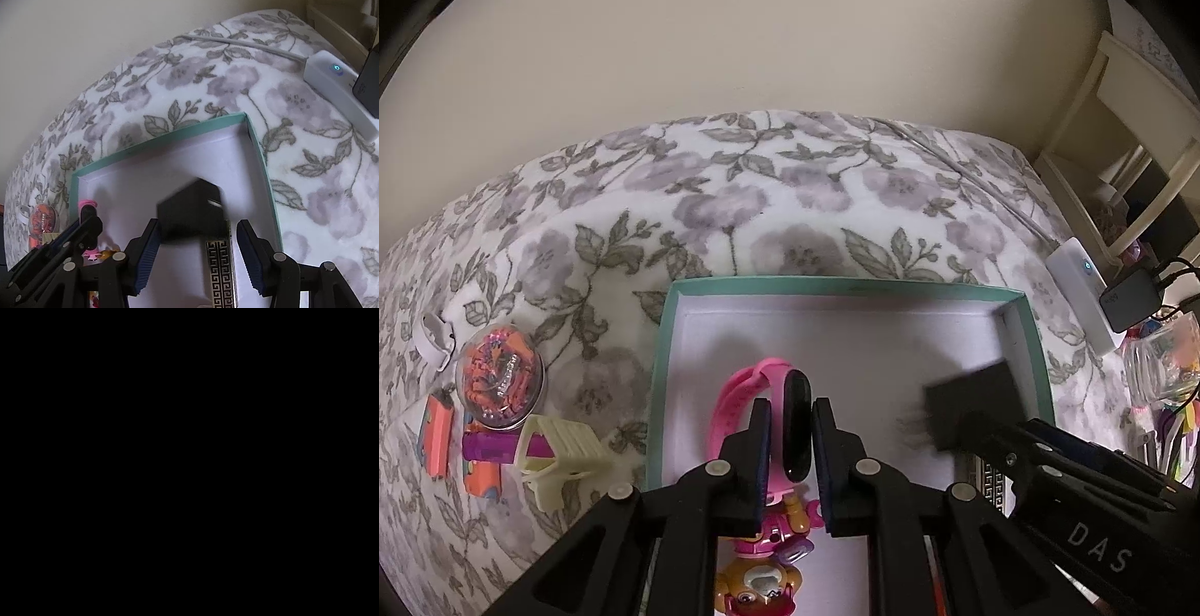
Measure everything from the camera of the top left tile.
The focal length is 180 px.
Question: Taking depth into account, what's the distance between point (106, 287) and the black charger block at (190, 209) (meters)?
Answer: Roughly 0.083 m in a straight line.

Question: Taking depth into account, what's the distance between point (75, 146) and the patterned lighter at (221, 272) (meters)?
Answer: Roughly 0.302 m in a straight line.

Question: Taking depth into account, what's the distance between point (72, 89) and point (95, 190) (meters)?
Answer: Roughly 0.300 m in a straight line.

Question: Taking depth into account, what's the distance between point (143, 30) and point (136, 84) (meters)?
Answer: Roughly 0.138 m in a straight line.

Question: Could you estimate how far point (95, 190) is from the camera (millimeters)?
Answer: Close to 212 mm.

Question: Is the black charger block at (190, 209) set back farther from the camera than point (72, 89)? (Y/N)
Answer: N.

